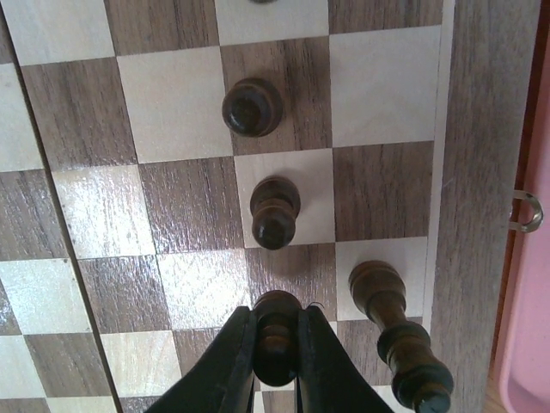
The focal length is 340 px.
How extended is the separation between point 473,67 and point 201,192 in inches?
3.37

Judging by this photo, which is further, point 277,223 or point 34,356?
point 34,356

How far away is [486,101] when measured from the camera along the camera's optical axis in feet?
0.310

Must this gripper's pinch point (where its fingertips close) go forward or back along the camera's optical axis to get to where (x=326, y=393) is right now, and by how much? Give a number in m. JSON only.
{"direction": "back", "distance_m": 0.042}

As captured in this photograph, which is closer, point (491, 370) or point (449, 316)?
point (449, 316)

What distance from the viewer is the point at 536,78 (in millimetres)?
105

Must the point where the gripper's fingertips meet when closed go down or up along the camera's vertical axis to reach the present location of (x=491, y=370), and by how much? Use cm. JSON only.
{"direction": "down", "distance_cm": 3.9}

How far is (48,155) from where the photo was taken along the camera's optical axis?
10.3 centimetres

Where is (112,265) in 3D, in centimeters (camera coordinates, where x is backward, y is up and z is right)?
(-11.4, -2.0, -5.6)

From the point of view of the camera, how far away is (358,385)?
5.5 centimetres

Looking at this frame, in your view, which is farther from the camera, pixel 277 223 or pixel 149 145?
pixel 149 145

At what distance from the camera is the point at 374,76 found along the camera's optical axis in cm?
9.3

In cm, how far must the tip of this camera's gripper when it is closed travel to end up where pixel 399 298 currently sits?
3.6

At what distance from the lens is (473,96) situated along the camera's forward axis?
0.094 metres

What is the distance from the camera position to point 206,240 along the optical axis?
0.111 metres

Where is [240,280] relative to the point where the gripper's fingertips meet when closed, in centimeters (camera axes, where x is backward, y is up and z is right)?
(-2.0, 0.9, -1.3)

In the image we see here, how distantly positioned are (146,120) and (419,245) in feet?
0.307

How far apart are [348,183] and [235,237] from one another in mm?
40

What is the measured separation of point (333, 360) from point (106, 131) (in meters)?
0.088

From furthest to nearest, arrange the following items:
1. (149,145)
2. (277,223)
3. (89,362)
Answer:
1. (89,362)
2. (149,145)
3. (277,223)

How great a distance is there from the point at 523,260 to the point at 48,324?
176 mm

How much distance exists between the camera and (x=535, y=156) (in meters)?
0.110

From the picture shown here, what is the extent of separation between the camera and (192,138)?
0.100 meters

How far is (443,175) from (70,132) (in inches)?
4.46

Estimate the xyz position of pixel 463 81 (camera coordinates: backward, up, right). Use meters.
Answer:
(-0.093, 0.035, 0.052)

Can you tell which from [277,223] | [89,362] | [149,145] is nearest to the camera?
[277,223]

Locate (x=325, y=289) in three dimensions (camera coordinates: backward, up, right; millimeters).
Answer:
(-115, -29, 17)
